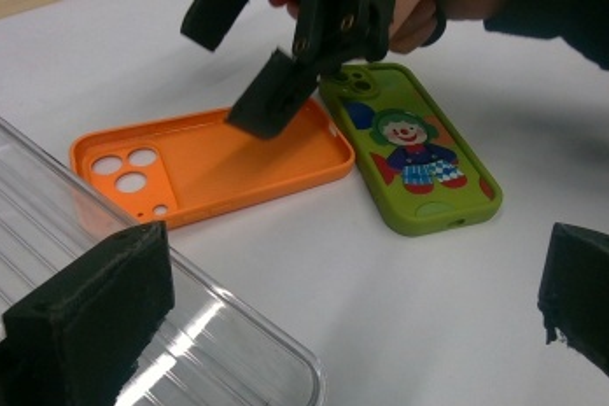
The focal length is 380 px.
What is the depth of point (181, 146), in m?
0.23
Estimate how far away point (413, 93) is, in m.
0.28
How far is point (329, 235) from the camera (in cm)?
20.9
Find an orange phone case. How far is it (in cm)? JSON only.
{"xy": [216, 167], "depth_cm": 22.8}
